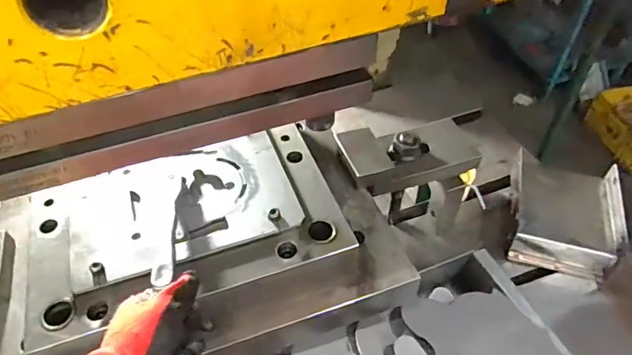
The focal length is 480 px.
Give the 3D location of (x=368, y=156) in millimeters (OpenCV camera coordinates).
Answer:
(65, -26, 609)

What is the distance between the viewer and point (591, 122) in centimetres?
243.0

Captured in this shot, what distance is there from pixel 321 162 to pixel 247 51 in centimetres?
45.4

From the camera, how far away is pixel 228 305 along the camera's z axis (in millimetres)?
480

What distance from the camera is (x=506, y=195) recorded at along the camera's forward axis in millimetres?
783

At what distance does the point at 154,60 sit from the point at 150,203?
1.254ft

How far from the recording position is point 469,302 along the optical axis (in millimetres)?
580

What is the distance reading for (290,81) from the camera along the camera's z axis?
0.315 metres

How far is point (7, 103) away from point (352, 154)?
1.584 ft

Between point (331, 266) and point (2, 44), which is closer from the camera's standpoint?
point (2, 44)

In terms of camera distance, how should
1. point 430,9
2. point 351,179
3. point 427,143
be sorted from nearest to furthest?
point 430,9, point 351,179, point 427,143

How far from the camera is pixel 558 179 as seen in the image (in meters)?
0.719

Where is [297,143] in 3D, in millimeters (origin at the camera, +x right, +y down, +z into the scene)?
(-24, -42, 581)

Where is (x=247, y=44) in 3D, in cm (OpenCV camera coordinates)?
(-2.6, -4.9, 17.5)

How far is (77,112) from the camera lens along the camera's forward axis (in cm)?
27.4

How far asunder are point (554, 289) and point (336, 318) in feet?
1.089

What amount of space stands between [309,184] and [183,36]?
382mm

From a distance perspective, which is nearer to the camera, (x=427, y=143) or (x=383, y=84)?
(x=427, y=143)

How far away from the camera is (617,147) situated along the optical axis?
7.388 feet

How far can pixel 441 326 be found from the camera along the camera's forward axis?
0.582 metres

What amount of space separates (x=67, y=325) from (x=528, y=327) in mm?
485

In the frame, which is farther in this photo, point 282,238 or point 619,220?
point 619,220

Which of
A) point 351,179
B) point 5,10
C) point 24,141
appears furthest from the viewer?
point 351,179
